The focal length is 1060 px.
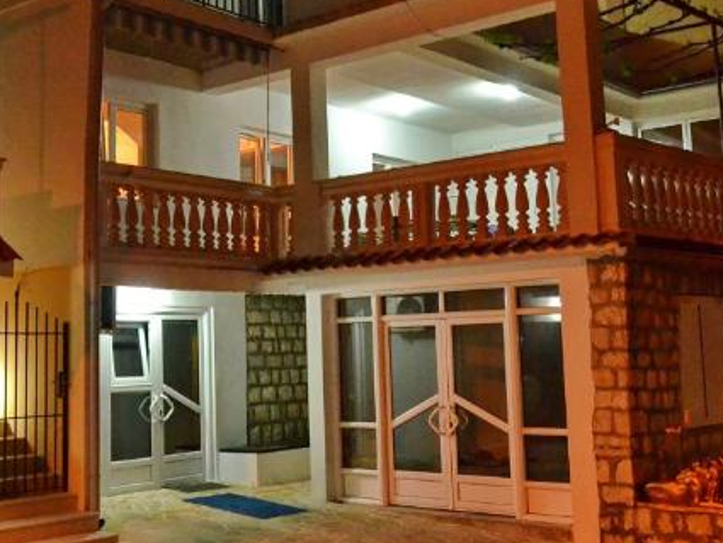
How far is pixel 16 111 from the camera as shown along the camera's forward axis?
12.7 metres

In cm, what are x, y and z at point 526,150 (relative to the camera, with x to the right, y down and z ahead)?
(178, -133, 1178)

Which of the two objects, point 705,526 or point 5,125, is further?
point 5,125

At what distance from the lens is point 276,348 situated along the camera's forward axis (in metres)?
15.8

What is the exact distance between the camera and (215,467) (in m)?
14.9

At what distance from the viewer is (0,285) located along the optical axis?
1242 cm

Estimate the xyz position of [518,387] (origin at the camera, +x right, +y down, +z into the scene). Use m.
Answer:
(1.69, 1.24, 12.13)

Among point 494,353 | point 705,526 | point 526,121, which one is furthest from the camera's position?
point 526,121

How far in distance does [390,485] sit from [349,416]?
101 centimetres

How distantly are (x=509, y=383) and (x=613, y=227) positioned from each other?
2.17m

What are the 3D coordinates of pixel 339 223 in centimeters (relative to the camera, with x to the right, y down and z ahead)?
(-29, -61, 1347)

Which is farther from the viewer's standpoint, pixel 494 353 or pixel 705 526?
pixel 494 353

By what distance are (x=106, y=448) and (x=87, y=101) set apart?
14.5 ft

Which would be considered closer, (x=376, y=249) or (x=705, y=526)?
(x=705, y=526)

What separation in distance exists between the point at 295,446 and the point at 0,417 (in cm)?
480

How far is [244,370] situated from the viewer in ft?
49.9

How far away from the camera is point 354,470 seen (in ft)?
44.5

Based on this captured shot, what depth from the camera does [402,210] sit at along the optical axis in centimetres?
1286

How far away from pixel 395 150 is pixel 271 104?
9.73 ft

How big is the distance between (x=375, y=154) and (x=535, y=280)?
261 inches

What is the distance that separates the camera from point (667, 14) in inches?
705

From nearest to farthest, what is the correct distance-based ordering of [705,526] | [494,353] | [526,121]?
[705,526], [494,353], [526,121]

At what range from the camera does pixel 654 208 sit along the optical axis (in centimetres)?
1185
